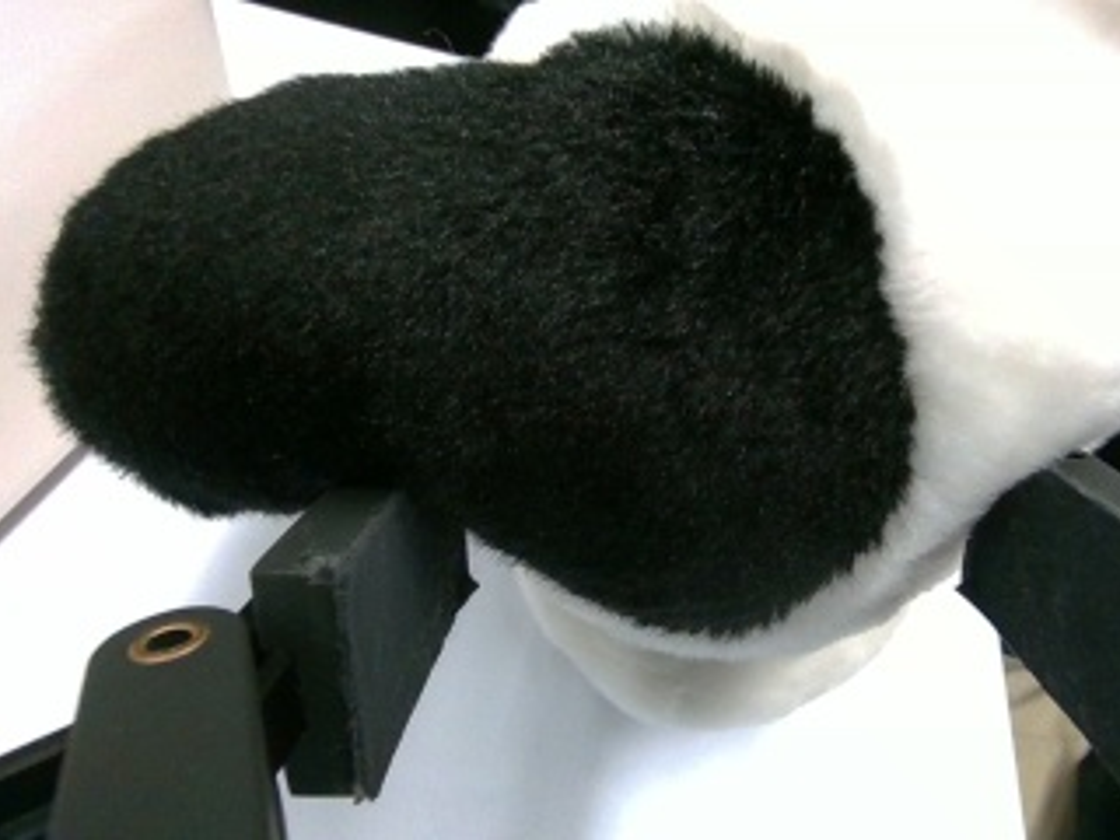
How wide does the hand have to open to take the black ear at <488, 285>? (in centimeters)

~4.7 cm.

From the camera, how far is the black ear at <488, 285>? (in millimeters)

~68 mm.

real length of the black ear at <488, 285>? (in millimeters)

~79 mm.

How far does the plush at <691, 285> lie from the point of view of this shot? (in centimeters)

~6.9 cm.

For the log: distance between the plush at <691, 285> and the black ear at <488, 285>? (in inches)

~0.7 in.

